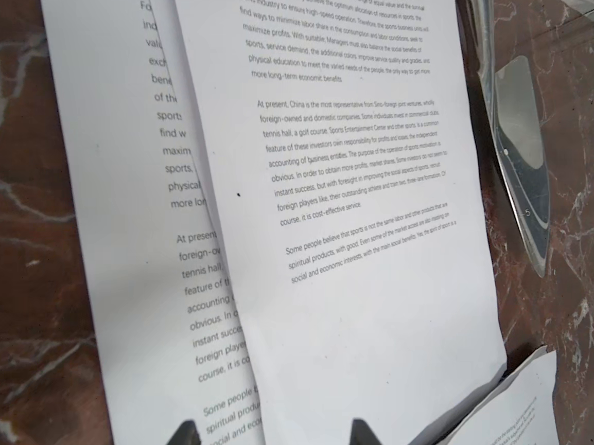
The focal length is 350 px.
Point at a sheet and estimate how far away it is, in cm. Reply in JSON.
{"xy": [171, 340], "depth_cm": 12.9}
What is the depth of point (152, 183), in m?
0.129
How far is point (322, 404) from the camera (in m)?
0.167
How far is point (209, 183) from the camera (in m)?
0.142
